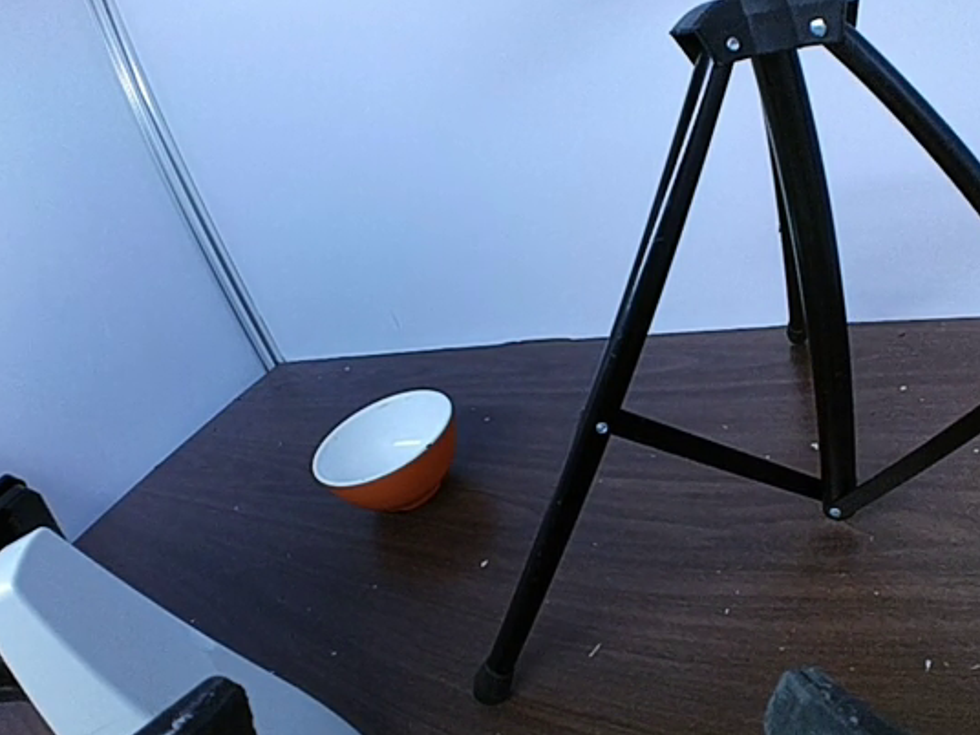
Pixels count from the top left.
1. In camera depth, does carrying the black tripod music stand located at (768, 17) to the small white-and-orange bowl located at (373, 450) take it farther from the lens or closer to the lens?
Farther
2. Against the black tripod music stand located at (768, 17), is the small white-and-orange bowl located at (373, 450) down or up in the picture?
Down
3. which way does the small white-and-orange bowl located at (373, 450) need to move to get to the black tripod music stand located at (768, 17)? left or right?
Right
